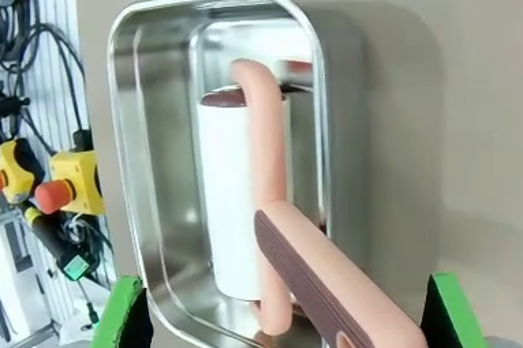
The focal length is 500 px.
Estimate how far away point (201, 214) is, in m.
0.302
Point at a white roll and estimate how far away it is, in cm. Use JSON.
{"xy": [224, 154], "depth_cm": 22.6}
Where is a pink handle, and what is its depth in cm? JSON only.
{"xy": [251, 75], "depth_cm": 20.3}
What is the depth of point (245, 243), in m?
0.233
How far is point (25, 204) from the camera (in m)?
0.747
